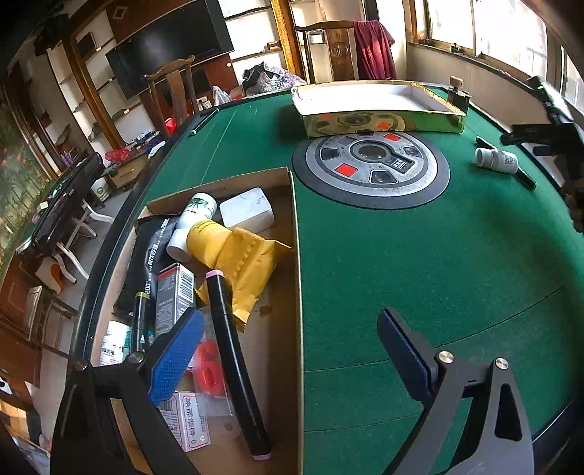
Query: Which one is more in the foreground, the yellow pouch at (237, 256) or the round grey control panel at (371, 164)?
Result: The yellow pouch.
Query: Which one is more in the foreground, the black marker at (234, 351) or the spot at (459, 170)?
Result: The black marker at (234, 351).
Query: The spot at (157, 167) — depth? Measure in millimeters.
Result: That's 389 mm.
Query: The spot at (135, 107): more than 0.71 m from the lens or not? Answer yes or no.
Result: Yes.
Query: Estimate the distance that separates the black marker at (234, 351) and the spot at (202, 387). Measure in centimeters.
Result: I'd say 4.3 cm.
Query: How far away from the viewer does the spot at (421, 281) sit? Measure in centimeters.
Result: Looks like 16.8 cm.
